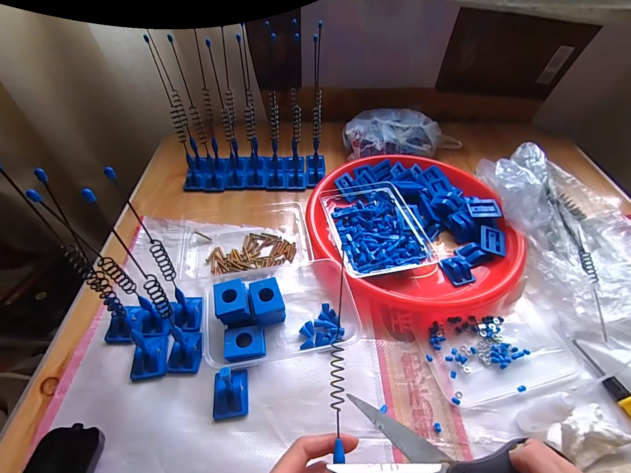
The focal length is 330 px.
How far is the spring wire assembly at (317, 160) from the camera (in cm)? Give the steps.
Edges: (318, 21), (317, 182)
Real span ≈ 25.3 cm
Apparent span = sqrt((318 - 317)^2 + (182 - 21)^2) = 161 px
Distance = focal length * real span / apparent span = 330 * 25.3 / 161 = 51.9 cm
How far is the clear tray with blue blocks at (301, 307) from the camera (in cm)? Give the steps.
Edges: (205, 329), (353, 297)
Real span ≈ 18.1 cm
Apparent span = sqrt((353 - 205)^2 + (329 - 297)^2) = 151 px
Distance = focal length * real span / apparent span = 330 * 18.1 / 151 = 39.6 cm
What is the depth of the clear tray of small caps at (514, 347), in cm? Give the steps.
Edges: (432, 373), (559, 335)
Real span ≈ 15.3 cm
Apparent span = sqrt((559 - 432)^2 + (373 - 335)^2) = 133 px
Distance = focal length * real span / apparent span = 330 * 15.3 / 133 = 38.0 cm
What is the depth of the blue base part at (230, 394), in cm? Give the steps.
Edges: (228, 367), (227, 419)
Real span ≈ 5.1 cm
Apparent span = sqrt((228 - 227)^2 + (419 - 367)^2) = 52 px
Distance = focal length * real span / apparent span = 330 * 5.1 / 52 = 32.4 cm
